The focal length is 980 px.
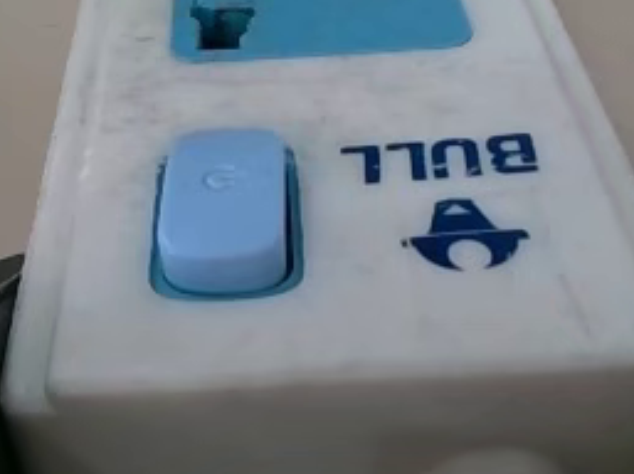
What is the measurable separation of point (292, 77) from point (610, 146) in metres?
0.032

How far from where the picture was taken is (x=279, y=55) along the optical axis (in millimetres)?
102

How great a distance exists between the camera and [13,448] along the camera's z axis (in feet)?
0.248

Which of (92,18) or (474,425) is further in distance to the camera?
(92,18)

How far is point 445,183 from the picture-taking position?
0.087m

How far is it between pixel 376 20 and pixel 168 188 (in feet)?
0.122

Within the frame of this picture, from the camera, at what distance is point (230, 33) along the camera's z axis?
0.111 metres

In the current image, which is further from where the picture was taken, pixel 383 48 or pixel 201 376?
pixel 383 48

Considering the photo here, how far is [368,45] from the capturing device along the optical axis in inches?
4.07

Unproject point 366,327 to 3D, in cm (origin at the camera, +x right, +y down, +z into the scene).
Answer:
(0.4, 0.7, 7.6)

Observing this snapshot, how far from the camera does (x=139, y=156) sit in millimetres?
90

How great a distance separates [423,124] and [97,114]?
3.2 cm

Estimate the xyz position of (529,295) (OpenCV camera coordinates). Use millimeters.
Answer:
(17, 4, 78)

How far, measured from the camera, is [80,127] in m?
0.093

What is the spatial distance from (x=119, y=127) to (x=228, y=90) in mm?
12

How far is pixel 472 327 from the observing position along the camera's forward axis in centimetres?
7.6

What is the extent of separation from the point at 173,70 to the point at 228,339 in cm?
3.6

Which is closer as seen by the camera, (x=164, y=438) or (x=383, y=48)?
(x=164, y=438)

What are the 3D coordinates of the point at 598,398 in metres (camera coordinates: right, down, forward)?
(0.021, 0.012, 0.075)

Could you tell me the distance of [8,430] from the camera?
7.5 centimetres

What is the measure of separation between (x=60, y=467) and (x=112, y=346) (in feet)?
0.035
